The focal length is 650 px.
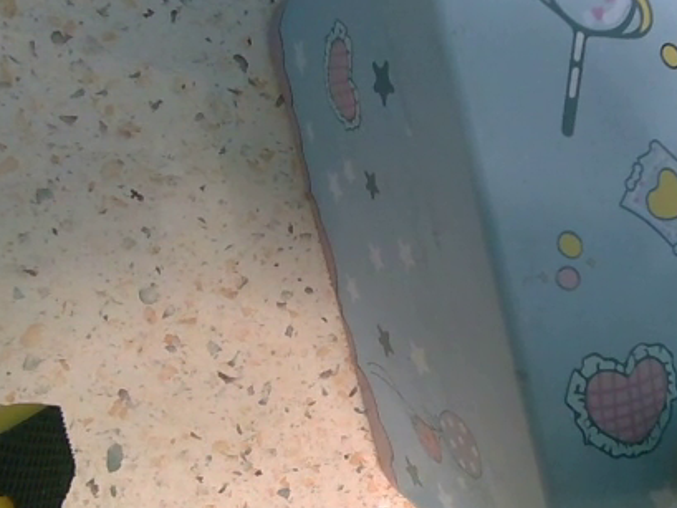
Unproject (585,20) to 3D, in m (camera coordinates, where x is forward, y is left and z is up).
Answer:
(0.078, -0.031, 0.030)

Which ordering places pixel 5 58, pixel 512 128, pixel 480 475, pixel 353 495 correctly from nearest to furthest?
1. pixel 512 128
2. pixel 480 475
3. pixel 5 58
4. pixel 353 495

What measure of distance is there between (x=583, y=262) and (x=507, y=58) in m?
0.028

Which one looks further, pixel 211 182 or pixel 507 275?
pixel 211 182

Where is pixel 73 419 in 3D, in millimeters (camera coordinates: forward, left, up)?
(133, 53, -33)

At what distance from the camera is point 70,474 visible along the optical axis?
0.101 metres

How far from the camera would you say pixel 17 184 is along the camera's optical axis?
0.126m

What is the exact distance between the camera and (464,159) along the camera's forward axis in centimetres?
7.7

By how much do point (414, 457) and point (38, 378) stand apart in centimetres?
7.5

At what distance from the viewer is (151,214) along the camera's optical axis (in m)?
0.135

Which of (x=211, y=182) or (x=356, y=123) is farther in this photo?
(x=211, y=182)

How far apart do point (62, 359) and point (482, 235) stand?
93 millimetres

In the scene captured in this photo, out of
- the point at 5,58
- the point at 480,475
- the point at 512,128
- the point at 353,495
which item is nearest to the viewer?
the point at 512,128

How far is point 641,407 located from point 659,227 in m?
0.025

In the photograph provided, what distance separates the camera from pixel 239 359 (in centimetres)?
14.4

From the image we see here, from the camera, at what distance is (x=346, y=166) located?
0.114m

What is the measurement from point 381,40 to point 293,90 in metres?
0.051

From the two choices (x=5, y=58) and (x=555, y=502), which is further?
(x=5, y=58)

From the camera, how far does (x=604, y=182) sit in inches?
3.21

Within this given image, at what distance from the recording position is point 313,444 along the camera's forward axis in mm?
152

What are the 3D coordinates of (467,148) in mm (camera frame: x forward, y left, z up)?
(76, -15, 13)

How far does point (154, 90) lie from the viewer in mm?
133

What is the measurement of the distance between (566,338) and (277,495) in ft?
0.299
